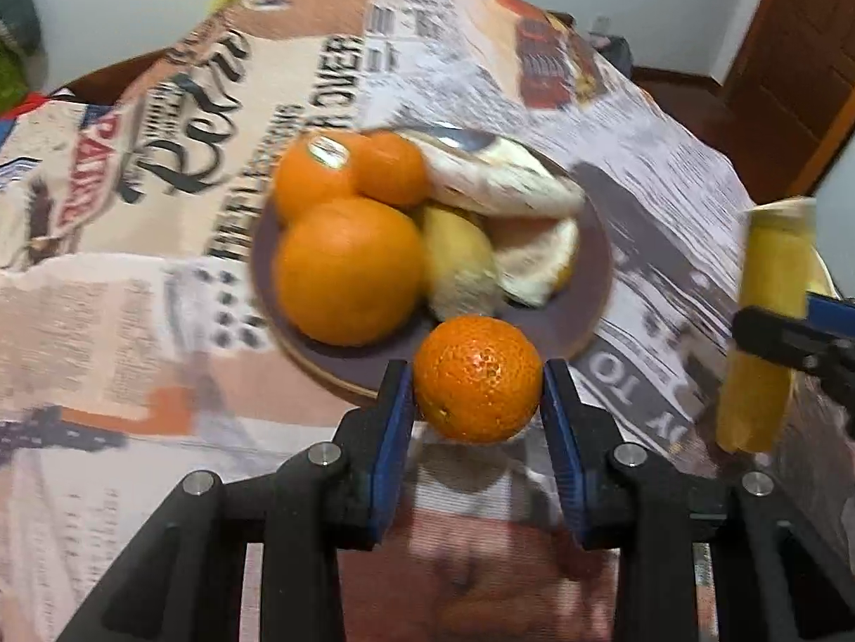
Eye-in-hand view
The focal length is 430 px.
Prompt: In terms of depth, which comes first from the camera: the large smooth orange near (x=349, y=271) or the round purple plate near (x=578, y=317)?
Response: The large smooth orange.

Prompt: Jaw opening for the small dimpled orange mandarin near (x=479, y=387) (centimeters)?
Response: About 3.4 centimeters across.

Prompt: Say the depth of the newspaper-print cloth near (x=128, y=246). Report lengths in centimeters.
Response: Roughly 18.5 centimeters from the viewpoint.

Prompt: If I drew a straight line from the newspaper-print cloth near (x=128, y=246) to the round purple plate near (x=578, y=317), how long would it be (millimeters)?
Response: My estimate is 250 millimeters.

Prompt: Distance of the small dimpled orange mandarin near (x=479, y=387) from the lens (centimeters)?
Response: Approximately 10.4 centimeters.

